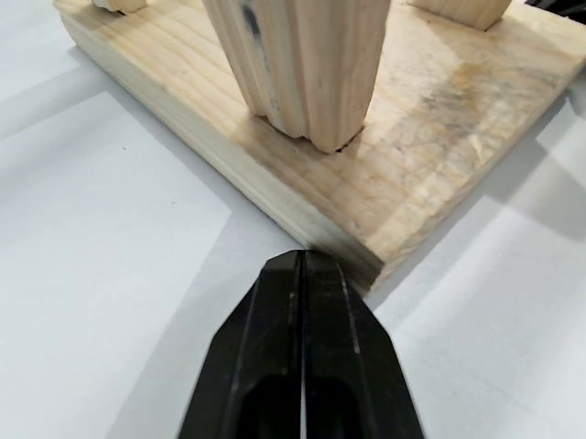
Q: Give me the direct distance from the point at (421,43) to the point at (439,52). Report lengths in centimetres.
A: 0.9 cm
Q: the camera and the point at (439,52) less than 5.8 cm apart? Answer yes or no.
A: no
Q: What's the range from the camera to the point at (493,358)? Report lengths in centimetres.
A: 8.5 cm
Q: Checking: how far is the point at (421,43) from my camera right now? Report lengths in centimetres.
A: 11.8 cm
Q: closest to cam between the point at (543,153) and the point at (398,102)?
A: the point at (398,102)
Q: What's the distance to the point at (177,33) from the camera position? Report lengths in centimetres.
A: 12.6 cm
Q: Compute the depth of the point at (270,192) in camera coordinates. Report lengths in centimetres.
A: 9.5 cm
